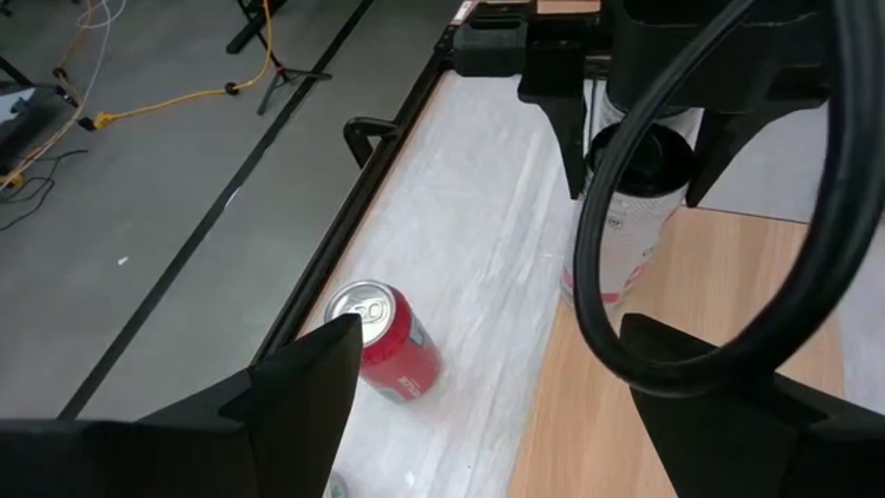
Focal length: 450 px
Prompt: If I'm looking into the lens and want the Diet Coke can at column 646, row 199 moved next to the red can at column 401, row 353, do I move it to my left or right?
Response: Right

Prompt: Would the Diet Coke can at column 646, row 199 have to move leftward in the image to sit directly above or below the red can at column 401, row 353?
Response: Yes

